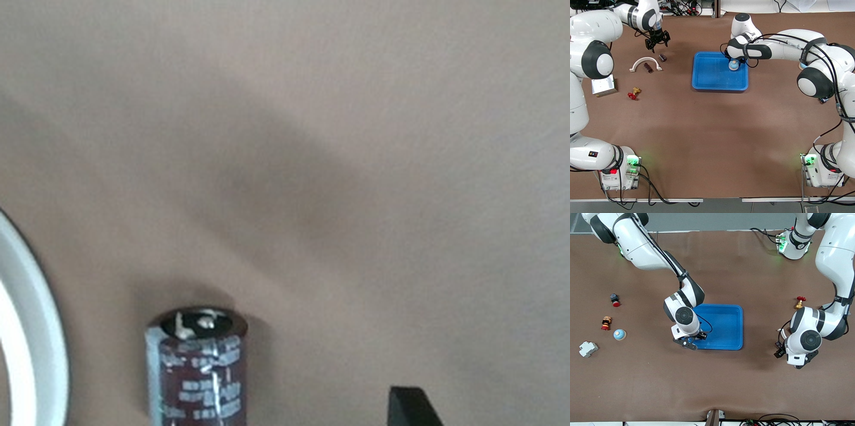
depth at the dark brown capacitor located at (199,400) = 19.3 centimetres
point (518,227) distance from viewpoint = 20.0 centimetres
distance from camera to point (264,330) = 21.6 centimetres
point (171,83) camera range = 19.7 centimetres
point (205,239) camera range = 20.9 centimetres
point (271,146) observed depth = 20.0 centimetres
